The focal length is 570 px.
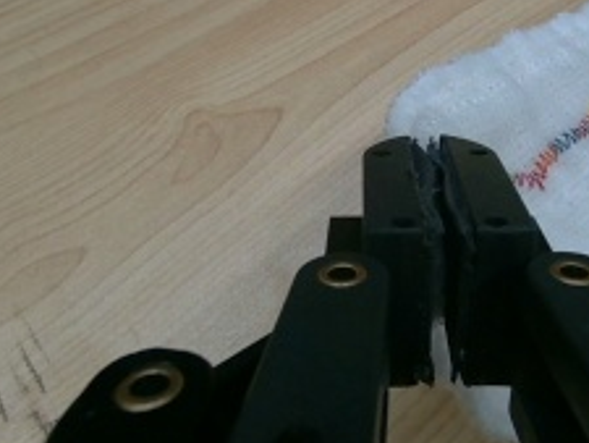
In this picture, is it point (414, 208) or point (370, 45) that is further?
point (370, 45)

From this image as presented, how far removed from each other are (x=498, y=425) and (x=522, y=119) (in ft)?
0.280

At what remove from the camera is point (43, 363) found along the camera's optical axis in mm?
147

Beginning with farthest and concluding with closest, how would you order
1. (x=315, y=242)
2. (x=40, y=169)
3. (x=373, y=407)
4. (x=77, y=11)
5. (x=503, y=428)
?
(x=77, y=11), (x=40, y=169), (x=315, y=242), (x=503, y=428), (x=373, y=407)

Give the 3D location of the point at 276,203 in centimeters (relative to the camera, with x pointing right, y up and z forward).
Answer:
(-0.4, 0.5, 16.0)

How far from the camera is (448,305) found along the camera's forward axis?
92mm

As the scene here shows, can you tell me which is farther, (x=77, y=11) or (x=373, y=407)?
(x=77, y=11)

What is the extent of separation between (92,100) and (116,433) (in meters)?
0.143

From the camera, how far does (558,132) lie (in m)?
0.156

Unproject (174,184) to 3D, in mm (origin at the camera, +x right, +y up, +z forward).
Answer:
(-33, 10, 166)

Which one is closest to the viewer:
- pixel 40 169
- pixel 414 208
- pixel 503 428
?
pixel 414 208

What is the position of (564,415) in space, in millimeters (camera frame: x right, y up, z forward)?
(35, -26, 70)

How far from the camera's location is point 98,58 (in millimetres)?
192

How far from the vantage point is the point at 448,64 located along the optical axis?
0.525ft

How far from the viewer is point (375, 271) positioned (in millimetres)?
78

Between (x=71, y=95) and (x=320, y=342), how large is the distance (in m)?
0.148

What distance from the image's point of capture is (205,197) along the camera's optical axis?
0.163 meters

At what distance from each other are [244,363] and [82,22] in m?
0.164

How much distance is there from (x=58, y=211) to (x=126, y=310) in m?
0.037

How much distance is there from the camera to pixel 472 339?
8.6 centimetres

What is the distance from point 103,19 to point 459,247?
16.1 centimetres

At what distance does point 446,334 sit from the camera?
0.094 meters

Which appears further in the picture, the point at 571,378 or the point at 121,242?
the point at 121,242
